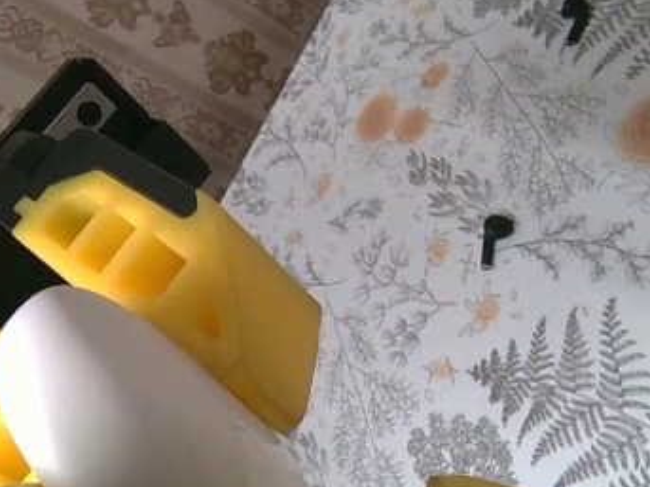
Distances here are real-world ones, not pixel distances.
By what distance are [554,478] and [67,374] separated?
34.3 cm

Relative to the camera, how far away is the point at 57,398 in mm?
81

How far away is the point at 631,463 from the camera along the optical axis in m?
0.355

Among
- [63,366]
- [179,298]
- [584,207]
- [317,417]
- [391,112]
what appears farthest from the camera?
[391,112]

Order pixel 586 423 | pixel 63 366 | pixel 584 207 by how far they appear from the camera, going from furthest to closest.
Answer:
pixel 584 207 → pixel 586 423 → pixel 63 366

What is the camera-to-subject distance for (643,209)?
0.394m

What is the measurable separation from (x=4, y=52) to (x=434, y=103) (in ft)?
1.222

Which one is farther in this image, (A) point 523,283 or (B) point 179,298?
(A) point 523,283

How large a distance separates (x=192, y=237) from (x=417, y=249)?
1.268 ft

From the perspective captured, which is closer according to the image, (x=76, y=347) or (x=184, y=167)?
(x=76, y=347)

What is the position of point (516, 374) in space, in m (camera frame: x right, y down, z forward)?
(0.101, 0.070, 0.413)

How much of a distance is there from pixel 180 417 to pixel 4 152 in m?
0.089

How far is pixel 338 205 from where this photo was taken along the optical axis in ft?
1.867

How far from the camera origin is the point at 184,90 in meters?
0.716

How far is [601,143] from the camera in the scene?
1.393 ft

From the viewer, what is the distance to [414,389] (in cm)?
45.8

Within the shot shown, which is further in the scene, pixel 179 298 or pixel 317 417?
pixel 317 417

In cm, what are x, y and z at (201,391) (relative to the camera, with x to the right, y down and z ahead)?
(-1.5, 1.8, 9.2)

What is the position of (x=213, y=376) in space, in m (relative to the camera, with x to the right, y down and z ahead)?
(-0.016, 0.019, 0.106)

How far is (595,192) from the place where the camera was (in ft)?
1.366

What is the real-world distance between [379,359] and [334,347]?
0.045m

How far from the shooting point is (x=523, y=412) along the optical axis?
0.402m

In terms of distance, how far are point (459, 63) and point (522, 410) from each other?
246mm
